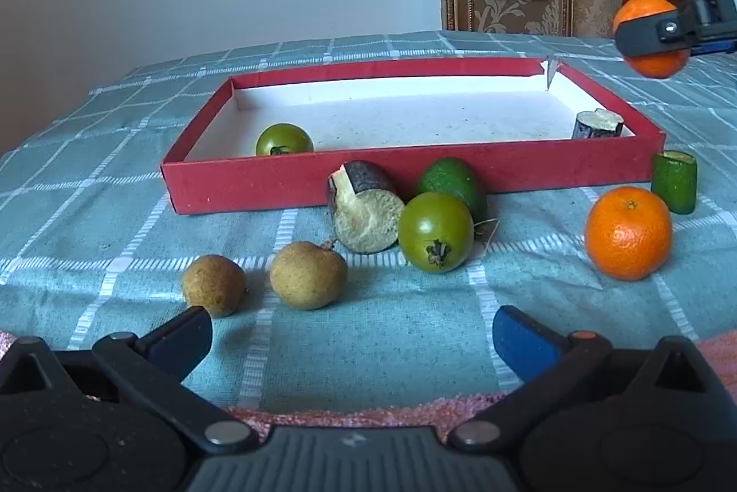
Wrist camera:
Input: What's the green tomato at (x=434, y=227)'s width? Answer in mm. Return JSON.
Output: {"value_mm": 33}
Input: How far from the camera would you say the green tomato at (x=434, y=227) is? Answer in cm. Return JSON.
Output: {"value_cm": 17.5}
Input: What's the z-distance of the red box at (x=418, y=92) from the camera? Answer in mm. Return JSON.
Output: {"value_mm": 389}
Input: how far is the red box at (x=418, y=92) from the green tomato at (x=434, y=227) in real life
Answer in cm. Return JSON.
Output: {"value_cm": 24.5}
